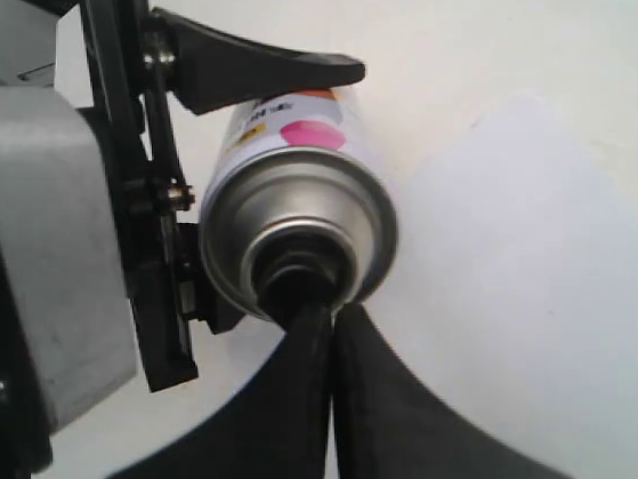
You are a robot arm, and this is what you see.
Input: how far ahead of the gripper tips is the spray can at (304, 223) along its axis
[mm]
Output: 28mm
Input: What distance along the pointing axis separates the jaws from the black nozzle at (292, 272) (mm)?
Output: 19mm
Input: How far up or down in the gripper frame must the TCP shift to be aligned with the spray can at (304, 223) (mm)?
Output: Up 24mm
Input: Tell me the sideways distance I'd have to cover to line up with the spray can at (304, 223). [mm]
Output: Left 6mm
